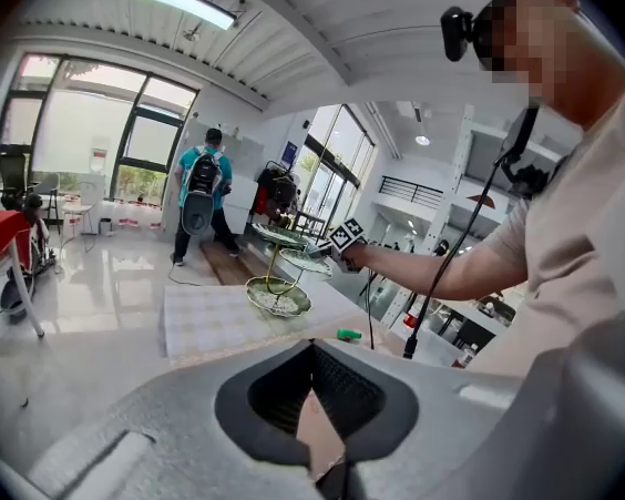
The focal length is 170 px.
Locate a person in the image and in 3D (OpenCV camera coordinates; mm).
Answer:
[224, 162], at (-1020, -1028, 1717)

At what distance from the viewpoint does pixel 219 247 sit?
99.96 inches

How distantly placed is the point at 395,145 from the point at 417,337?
22.846 feet

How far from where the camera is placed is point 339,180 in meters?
5.472

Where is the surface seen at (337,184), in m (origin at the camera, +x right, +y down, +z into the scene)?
(0.839, -2.224, 5.481)

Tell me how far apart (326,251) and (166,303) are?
510 millimetres

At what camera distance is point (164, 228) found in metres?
2.109

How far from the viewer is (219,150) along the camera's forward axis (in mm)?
2239

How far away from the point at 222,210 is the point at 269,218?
133.2 cm

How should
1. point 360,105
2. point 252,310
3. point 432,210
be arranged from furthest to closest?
point 432,210, point 360,105, point 252,310

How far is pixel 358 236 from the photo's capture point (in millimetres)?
472

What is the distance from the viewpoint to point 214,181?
161.2 centimetres

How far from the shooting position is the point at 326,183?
5154 mm

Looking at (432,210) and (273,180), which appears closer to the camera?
(273,180)

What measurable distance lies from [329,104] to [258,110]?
5.359 feet

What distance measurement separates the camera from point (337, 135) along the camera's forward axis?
15.095 ft

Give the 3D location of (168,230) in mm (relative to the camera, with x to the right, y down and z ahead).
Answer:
(-2238, -333, 2160)
